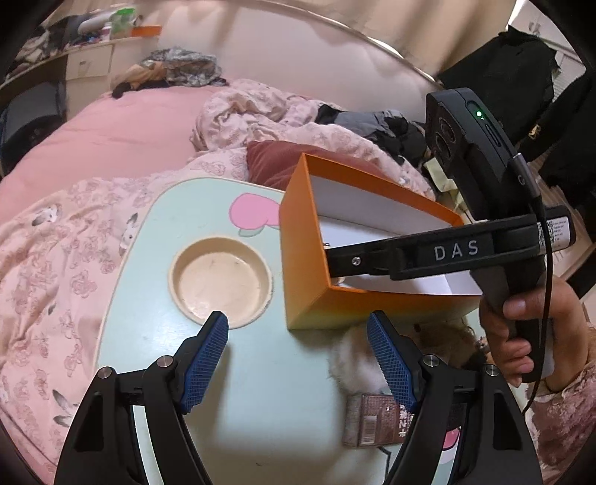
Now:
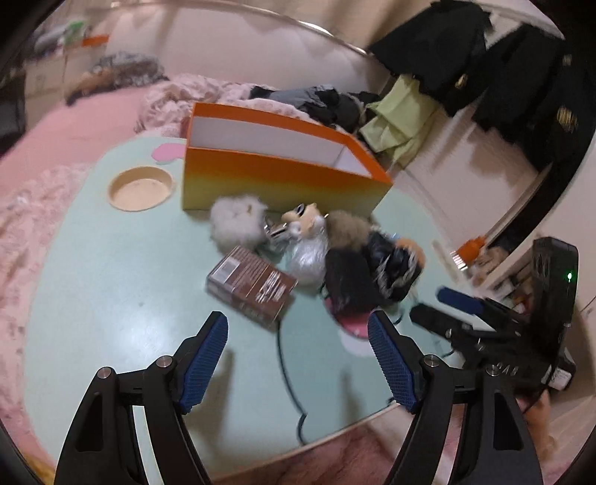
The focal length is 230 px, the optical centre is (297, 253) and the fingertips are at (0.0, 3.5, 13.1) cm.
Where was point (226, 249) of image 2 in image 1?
[350, 392]
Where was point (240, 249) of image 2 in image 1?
[372, 399]
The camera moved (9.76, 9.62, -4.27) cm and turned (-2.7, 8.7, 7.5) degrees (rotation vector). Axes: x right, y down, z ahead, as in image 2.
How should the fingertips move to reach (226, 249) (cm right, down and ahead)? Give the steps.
Match in image 1: (350, 392)
Lens distortion: too large to triangulate
Depth by eye ≈ 18.4 cm
Right of the camera ≈ -5.9 cm
Down from the camera ≈ -0.4 cm
From the fingertips = (right, down, depth) - fingertips = (-5.9, -0.4, 18.4) - (0.0, 3.5, 13.1) = (-5.9, -3.9, 5.3) cm
Between the fingers? no
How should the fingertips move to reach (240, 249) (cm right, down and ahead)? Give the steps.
Match in image 1: (372, 399)
Lens distortion: too large to triangulate
Depth by eye ≈ 17.2 cm
Right of the camera = (x - centre x) × depth / focal length = (240 - 297) × 17.2 / 230 = -4.3 cm
Down from the camera = (y - centre y) × depth / focal length = (249 - 253) × 17.2 / 230 = -0.3 cm
From the fingertips = (right, down, depth) - fingertips = (-4.3, -0.3, 17.2) - (0.0, 3.5, 13.1) = (-4.3, -3.8, 4.1) cm
Between the fingers? no
